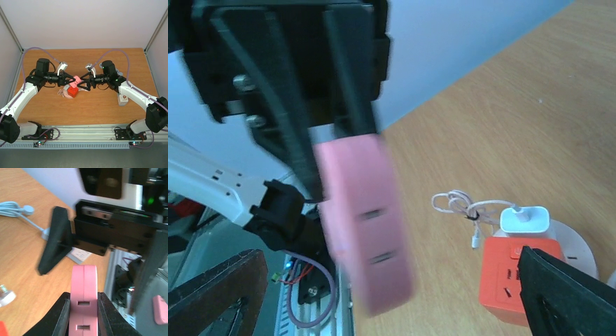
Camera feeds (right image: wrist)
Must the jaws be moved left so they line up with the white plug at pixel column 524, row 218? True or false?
False.
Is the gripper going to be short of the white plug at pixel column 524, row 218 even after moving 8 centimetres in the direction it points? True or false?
True.
